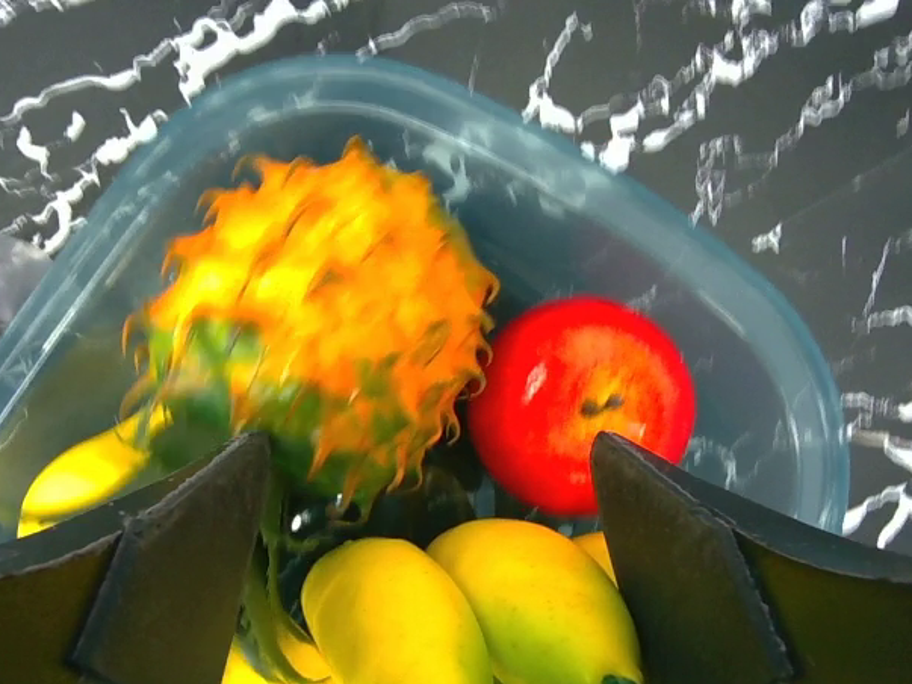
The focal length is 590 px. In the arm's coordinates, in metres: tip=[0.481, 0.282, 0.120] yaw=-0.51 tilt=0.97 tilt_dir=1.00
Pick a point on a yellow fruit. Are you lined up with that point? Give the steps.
Yellow fruit: at (395, 631)
Going straight down, the gripper lands at: (424, 445)
Offset right in the image ≈ -0.008 m
Offset up in the image ≈ -0.034 m
Image right, in the arm's axes = (cos(yaw), sin(yaw)) = (cos(-0.51), sin(-0.51)) = (0.873, -0.488)
Image up, in the arm's axes = (-sin(yaw), cos(yaw)) = (0.488, 0.873)
Move = offset right · image right + offset up · image up = -0.008 · (0.873, -0.488) + (-0.034) · (0.488, 0.873) = (-0.024, -0.026) m
Goal = tip + move = (0.481, 0.282) + (-0.024, -0.026) = (0.457, 0.256) m
Length of the move = √((-0.024)² + (-0.026)²) = 0.035 m
Lined up (within 0.02 m)? 0.035 ≥ 0.02, so no
